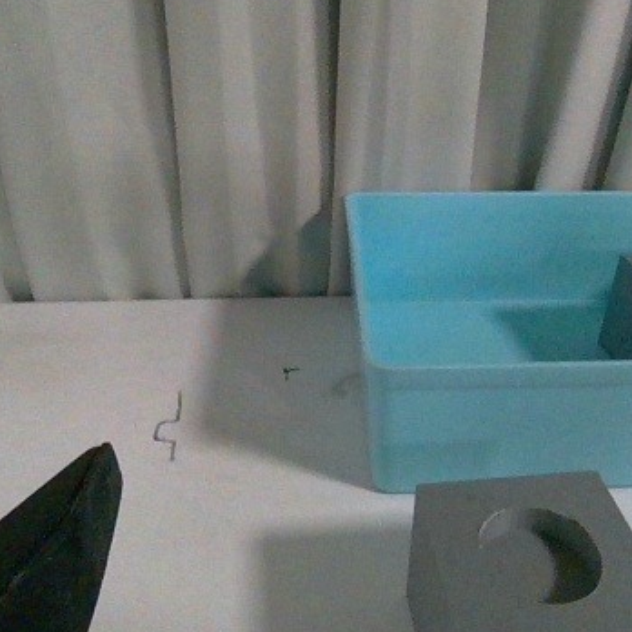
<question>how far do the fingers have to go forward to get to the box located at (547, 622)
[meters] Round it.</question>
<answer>0.10</answer>
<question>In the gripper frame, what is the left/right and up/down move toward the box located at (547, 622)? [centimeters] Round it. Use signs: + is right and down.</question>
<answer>[+7, +18]</answer>
